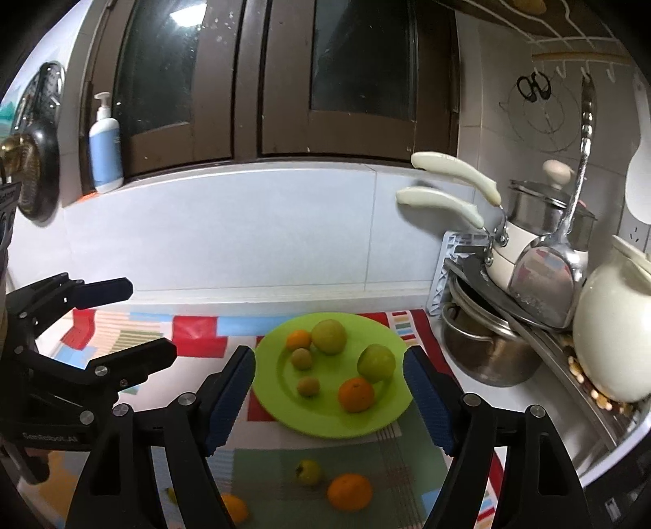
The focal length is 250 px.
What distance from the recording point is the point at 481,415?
6.2 cm

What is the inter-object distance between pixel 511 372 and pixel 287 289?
0.374m

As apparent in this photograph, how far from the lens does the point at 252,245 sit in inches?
14.45

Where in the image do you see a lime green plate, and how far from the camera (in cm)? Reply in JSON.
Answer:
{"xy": [281, 411], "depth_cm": 25.3}

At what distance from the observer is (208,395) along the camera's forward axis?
0.079 metres

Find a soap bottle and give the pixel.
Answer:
[106, 155]

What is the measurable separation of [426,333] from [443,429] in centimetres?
34.7

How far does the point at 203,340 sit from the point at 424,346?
0.355 meters

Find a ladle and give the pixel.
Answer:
(545,281)

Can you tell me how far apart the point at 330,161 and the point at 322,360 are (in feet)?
1.012

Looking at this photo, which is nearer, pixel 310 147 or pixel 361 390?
pixel 361 390

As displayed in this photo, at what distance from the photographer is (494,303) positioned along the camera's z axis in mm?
261

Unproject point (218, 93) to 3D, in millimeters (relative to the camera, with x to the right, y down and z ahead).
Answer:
(-180, -304, 296)

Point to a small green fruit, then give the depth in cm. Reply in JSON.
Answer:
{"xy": [308, 472], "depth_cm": 18.3}

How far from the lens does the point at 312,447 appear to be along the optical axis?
23.0cm

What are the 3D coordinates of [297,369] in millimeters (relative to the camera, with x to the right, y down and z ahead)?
(-43, 122, 324)

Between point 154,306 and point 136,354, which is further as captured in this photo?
point 154,306

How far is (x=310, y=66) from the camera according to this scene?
297 millimetres

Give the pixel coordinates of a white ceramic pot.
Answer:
[610,326]

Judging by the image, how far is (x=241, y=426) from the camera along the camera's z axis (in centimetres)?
24.3

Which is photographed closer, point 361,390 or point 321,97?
point 361,390

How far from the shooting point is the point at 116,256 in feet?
1.083
